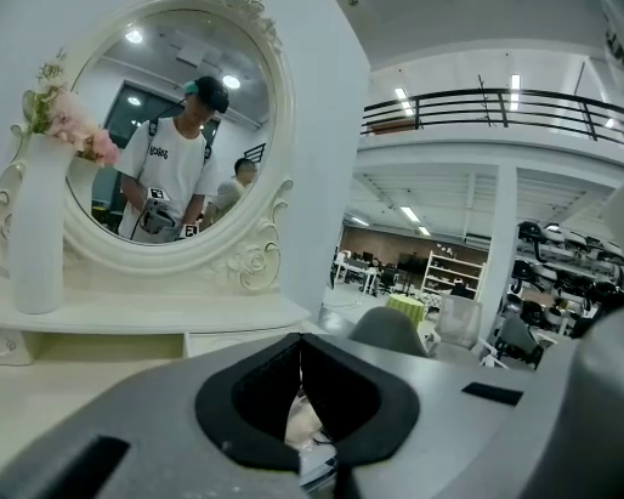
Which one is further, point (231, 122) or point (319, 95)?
point (319, 95)

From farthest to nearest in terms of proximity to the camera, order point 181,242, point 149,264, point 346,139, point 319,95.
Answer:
point 346,139 > point 319,95 > point 181,242 > point 149,264

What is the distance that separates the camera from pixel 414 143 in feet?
7.088

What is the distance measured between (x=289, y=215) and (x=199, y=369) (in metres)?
0.493

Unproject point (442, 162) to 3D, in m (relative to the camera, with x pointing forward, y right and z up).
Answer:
(1.929, 1.662, 1.085)

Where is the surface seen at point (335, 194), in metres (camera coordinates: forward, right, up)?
(0.684, 0.092, 0.209)

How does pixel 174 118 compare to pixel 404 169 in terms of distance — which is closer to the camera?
pixel 174 118

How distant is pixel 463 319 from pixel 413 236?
14.946 feet

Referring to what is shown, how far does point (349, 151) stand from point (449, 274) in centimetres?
654.8

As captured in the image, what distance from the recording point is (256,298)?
0.462 m

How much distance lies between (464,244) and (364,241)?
338.1cm

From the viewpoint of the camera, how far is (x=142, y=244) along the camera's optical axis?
0.264 m

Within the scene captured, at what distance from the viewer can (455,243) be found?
5172 millimetres

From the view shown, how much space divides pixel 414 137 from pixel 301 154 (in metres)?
2.484

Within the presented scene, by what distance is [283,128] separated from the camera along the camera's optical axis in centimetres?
41.9

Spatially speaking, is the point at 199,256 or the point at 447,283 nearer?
the point at 199,256

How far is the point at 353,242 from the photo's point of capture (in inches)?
231.62

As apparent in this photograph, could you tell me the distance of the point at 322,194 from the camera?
0.624 meters

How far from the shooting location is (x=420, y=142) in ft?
6.820

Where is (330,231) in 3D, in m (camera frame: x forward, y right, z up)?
(0.707, 0.073, 0.071)

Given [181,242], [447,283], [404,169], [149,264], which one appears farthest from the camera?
[447,283]

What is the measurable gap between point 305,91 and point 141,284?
0.666 metres

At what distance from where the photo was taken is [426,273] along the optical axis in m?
5.292
